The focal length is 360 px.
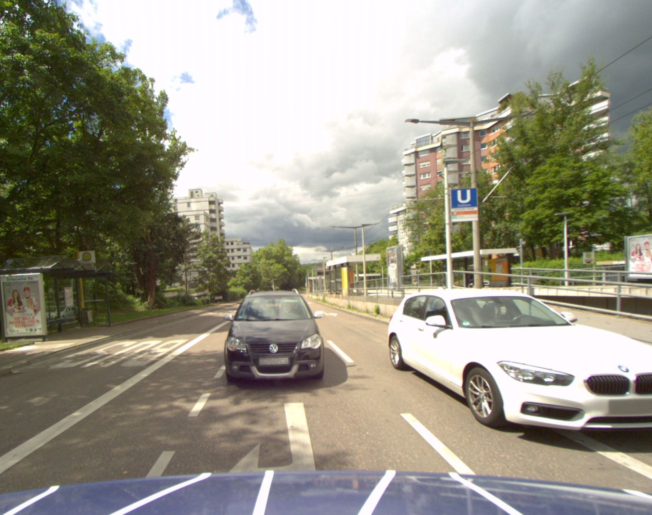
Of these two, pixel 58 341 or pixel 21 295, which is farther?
pixel 58 341

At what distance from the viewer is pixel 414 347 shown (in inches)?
225

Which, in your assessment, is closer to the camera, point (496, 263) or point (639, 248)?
point (639, 248)

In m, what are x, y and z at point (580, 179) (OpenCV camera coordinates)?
(26.98, -8.12, 45.10)

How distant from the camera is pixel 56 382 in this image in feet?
20.1

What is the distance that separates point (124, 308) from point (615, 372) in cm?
2867

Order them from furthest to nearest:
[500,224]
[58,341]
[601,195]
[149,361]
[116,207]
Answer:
[500,224], [601,195], [116,207], [58,341], [149,361]

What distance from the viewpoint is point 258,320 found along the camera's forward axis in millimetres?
7103

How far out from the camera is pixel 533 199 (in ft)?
156

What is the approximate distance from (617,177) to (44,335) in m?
52.6

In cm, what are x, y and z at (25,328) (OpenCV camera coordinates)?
(-955, 223, 986)

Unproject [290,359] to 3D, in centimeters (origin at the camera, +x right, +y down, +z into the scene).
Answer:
(-57, 153, 522)

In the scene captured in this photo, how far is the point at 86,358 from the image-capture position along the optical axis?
8.54 metres

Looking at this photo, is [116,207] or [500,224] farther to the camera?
[500,224]

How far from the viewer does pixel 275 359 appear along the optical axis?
5177 millimetres

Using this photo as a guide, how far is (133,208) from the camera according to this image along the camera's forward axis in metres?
16.9

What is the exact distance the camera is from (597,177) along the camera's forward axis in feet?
140

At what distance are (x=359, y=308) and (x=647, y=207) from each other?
47.2m

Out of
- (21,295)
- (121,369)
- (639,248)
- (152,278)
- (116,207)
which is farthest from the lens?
(152,278)

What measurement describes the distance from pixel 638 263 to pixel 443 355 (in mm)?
17884

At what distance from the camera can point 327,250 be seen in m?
79.1

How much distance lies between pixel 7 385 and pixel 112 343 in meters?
4.98

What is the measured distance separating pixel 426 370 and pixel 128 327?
14150 millimetres
